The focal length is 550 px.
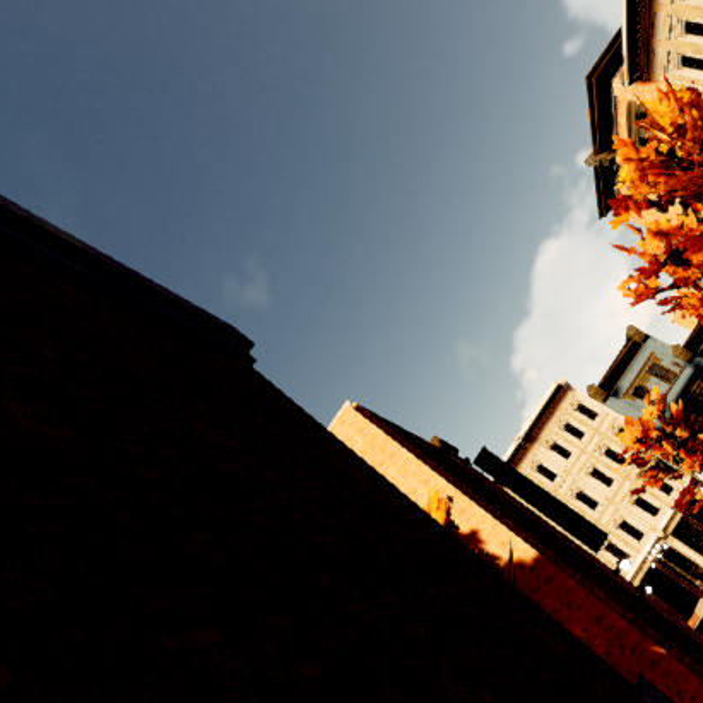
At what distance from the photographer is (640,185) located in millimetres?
15197

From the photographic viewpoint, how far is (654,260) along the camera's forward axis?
23.2 meters

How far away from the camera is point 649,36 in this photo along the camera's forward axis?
1978 cm

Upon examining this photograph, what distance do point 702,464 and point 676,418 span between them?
4.06 m

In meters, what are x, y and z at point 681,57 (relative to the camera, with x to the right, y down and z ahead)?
(12.83, -11.34, 19.89)

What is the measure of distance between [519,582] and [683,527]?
26.8m

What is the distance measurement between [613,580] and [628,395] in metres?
22.3

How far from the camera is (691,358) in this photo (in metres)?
34.2

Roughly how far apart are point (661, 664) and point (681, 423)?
2570 centimetres

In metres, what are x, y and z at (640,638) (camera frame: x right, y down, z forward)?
(5.79, 5.65, 10.80)

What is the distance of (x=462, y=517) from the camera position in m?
13.1

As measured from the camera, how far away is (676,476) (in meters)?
32.1

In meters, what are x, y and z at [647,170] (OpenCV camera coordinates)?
(8.51, -5.17, 14.90)

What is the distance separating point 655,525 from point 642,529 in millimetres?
822

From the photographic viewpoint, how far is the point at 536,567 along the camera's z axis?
1203 centimetres

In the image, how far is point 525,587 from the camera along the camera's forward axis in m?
12.0

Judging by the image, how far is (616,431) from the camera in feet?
117
